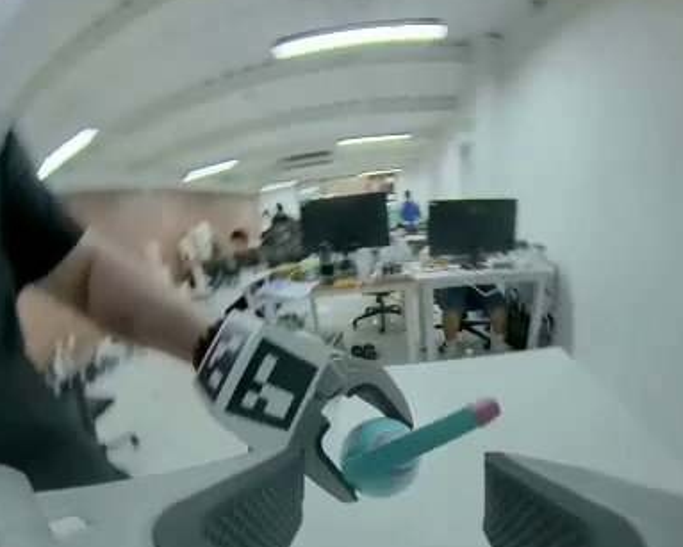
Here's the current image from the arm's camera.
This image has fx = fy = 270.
> Pixel (407, 77): more than 200 centimetres from the lens or not?
Yep
> How far is pixel (348, 79) from where the picture was taken? Measure in centimetres. Roughly is fine. Write numbers in words.
Three hundred seventeen centimetres
> what depth is pixel (525, 104) at
Measure in centimetres. Roughly is fine. Write numbers in words.
One hundred sixty-seven centimetres
> Find the depth of pixel (364, 111). Measure in centimetres. Roughly is fine. Write numbers in words.
Three hundred ninety centimetres
